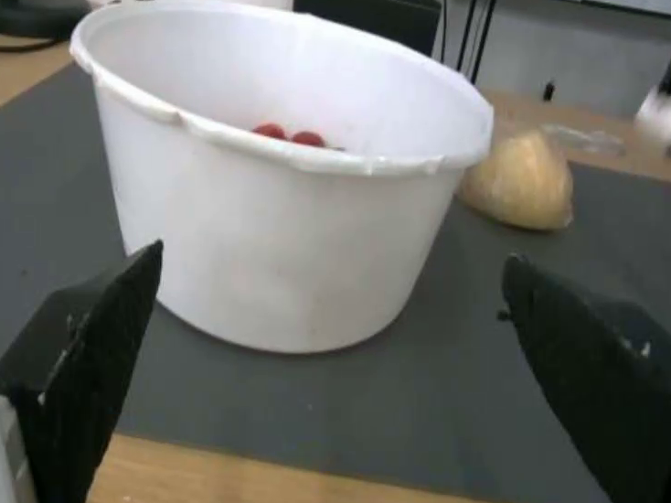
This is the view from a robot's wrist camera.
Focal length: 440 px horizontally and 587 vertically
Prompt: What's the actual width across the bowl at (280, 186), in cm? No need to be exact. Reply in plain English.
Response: The true width of the bowl at (280, 186) is 17 centimeters.

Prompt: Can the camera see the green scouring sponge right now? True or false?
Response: false

